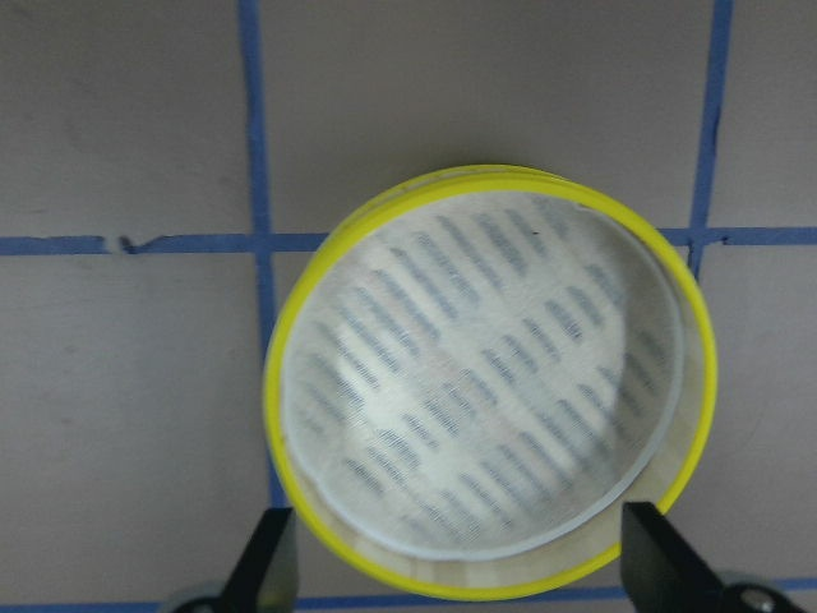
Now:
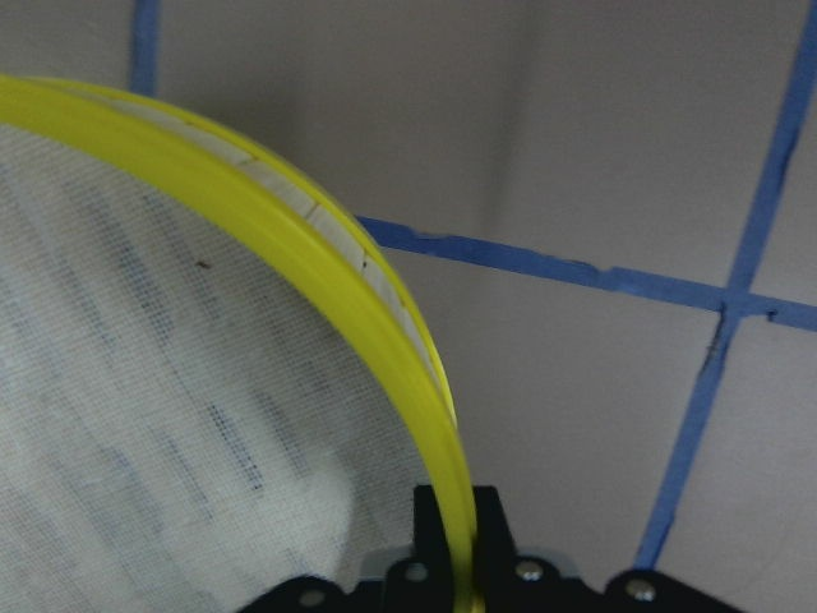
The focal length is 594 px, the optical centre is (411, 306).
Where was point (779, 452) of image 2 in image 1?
[750, 338]
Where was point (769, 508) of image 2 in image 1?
[751, 381]
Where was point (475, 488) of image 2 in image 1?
on the gripper
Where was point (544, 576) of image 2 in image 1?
on the gripper
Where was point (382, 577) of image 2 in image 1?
on the gripper
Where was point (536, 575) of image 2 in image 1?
on the gripper
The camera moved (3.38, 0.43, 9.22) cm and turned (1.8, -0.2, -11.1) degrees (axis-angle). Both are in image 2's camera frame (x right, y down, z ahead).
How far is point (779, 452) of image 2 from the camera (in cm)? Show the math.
Same point in image 1: (750, 338)
Lens distortion: small
Without the rotation = (750, 338) rotated by (-1.8, 0.2, 11.1) degrees = (740, 422)
Parallax in x = 740 - 779 = -39 px
Pixels from centre = 740 - 411 = 329 px
Depth = (focal length * move right - pixels from centre * move ahead) / parallax = (594 * 3.38 - 329 * 9.22) / (-39) = (2007.72 - 3033.38) / (-39) = -1025.66 / (-39) = 26.3 cm
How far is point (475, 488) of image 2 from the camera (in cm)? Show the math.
Same point in image 1: it moves with the camera, so can't triangulate
Depth: about 15.7 cm
